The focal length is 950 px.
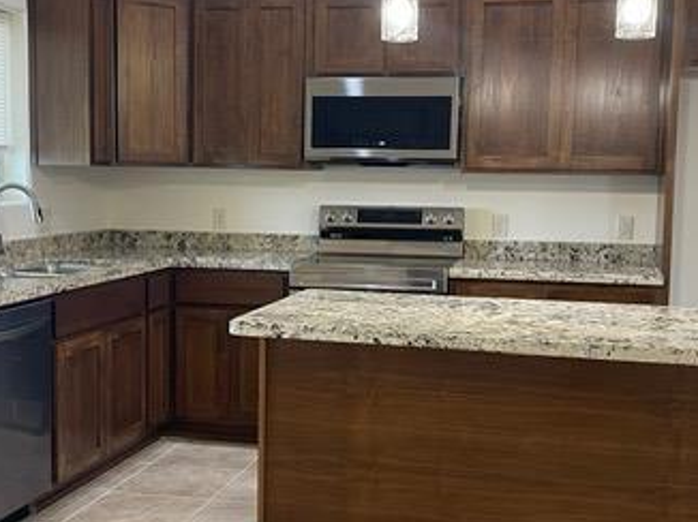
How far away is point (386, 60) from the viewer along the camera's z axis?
4.84 meters

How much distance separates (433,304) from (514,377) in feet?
1.47

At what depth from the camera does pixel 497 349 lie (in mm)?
2549

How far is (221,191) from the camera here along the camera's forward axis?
5390 mm

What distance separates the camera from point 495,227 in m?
5.08

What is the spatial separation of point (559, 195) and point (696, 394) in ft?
7.98

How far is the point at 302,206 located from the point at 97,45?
139 centimetres

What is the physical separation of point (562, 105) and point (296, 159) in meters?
1.38

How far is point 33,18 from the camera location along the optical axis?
4.69 metres

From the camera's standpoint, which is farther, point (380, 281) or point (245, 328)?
point (380, 281)

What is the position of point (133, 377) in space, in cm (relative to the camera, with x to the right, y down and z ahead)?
(-103, 56, 450)

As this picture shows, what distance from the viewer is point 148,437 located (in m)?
4.76

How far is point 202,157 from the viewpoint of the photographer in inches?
200

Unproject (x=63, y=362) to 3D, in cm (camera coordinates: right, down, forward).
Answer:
(-117, 42, 384)

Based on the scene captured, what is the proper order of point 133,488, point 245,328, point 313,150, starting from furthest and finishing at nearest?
point 313,150
point 133,488
point 245,328

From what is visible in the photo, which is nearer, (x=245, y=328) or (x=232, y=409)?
(x=245, y=328)

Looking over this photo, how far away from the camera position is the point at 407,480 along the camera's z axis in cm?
289

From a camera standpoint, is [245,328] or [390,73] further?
[390,73]

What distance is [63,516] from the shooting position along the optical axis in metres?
3.77

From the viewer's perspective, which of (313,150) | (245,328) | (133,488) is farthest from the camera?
(313,150)

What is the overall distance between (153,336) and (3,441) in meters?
1.31

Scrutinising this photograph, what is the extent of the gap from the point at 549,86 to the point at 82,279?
241cm

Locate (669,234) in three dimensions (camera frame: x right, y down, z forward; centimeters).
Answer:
(151, -13, 449)
